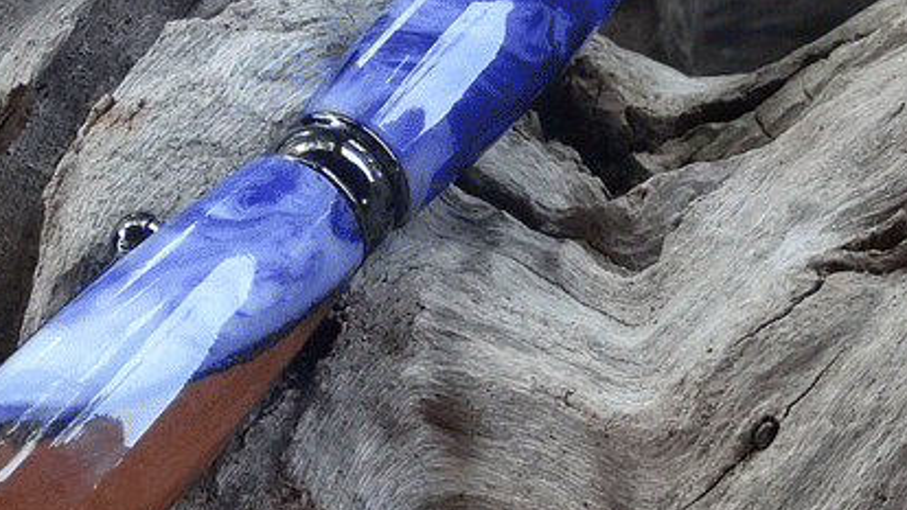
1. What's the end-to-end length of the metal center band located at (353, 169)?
1.3 cm.
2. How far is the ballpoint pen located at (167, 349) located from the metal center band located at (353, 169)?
2.8 cm.
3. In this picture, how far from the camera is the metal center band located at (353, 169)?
23.5 cm.
